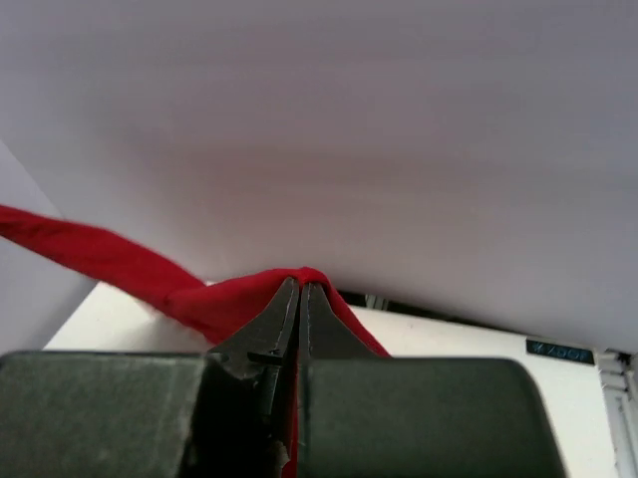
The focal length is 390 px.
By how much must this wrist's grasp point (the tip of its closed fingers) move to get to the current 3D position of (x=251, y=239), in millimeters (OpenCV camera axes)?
(-135, -28, 670)

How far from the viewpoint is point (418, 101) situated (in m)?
0.490

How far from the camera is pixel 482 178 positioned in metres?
0.540

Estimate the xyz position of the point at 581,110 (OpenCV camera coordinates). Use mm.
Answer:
(294, -152, 433)

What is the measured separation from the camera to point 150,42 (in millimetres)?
546

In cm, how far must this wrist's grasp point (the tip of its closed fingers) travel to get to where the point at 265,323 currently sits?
5.2

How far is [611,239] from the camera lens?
1.757ft

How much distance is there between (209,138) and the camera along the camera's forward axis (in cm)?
65.1

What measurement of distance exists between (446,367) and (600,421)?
774 millimetres

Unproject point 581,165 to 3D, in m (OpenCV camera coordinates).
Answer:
(0.324, -0.098, 0.478)

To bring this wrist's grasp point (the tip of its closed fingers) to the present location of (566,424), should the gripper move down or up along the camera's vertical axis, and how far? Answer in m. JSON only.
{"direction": "down", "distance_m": 0.271}

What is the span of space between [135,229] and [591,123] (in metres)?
0.869

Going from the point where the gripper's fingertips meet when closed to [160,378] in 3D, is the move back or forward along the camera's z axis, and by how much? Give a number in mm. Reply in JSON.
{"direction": "back", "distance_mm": 117}

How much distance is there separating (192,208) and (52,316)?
45.9 cm

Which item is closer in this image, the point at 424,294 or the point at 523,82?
the point at 523,82

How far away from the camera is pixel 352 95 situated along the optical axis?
0.514 metres

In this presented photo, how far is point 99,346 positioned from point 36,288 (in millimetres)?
199

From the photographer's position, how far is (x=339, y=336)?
0.090m

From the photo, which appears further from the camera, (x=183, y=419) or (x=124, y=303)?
(x=124, y=303)

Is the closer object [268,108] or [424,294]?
[268,108]

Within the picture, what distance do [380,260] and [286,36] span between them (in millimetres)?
418

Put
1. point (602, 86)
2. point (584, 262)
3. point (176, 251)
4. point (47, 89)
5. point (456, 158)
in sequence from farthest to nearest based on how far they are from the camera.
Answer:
point (176, 251) > point (47, 89) > point (584, 262) > point (456, 158) > point (602, 86)

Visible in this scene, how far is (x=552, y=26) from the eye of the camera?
387 mm

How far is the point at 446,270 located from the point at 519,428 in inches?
27.60

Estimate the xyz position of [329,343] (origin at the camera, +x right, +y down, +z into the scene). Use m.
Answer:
(0.002, 0.021, 0.085)

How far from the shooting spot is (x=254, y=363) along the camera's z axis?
71mm

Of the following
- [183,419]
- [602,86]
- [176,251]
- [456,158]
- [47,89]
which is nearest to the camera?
[183,419]
